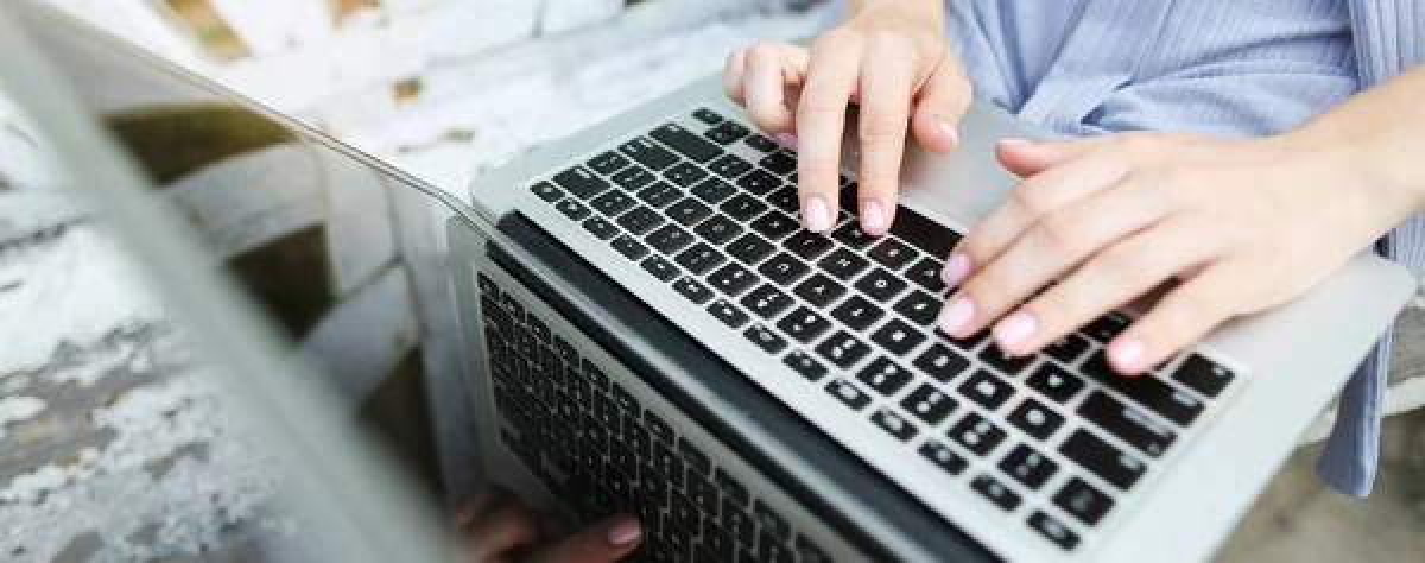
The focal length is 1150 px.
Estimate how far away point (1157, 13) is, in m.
0.554
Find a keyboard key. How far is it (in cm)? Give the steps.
Location: (1145, 390)
Endpoints: (1084, 364), (1198, 414)
Span in the image = √((1198 − 1084)² + (414 − 364)²) = 124 px
Real span ≈ 4.1 cm
Distance = focal length × real span ÷ span in the image = 1150 × 4.1 ÷ 124 = 38.0 cm
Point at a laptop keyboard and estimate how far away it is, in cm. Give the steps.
Location: (882, 324)
Endpoints: (592, 157), (1148, 471)
Span in the image = √((1148 − 592)² + (471 − 157)²) = 639 px
Real span ≈ 22.5 cm
Distance = focal length × real span ÷ span in the image = 1150 × 22.5 ÷ 639 = 40.5 cm
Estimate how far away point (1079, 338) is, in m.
0.401
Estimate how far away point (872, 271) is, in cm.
43.7
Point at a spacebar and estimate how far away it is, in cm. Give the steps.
Location: (913, 226)
Endpoints: (841, 193), (953, 248)
Span in the image = √((953 − 841)² + (248 − 193)²) = 125 px
Real span ≈ 5.0 cm
Distance = focal length × real span ÷ span in the image = 1150 × 5.0 ÷ 125 = 46.0 cm
